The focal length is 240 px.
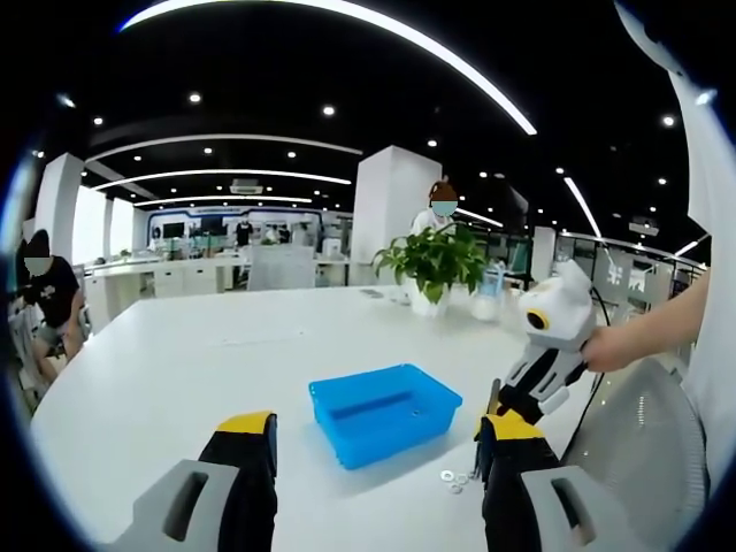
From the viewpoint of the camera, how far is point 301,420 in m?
0.29

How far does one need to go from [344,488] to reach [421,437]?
0.375 ft

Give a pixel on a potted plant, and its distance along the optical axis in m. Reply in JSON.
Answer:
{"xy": [435, 258], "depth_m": 0.725}

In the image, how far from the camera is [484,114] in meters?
2.03

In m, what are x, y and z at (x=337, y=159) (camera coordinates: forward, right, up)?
(3.863, -0.798, 2.600)

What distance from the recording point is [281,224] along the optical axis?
4.86m

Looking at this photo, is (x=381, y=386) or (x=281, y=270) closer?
(x=381, y=386)

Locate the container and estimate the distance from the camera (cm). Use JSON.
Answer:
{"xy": [385, 411], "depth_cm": 33.0}

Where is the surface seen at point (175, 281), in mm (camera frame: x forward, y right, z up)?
(1840, -2131, 204)

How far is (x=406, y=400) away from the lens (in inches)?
14.04

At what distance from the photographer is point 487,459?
7.4 cm

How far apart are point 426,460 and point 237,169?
5.33m

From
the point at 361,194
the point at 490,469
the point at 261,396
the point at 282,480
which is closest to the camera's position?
the point at 490,469

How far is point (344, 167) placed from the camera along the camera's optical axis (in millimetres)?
4220

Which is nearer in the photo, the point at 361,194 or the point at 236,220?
the point at 361,194

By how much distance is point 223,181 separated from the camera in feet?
13.02

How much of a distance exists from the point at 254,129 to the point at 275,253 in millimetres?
2522

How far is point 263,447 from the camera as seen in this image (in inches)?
2.70

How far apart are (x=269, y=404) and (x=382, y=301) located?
0.73 meters
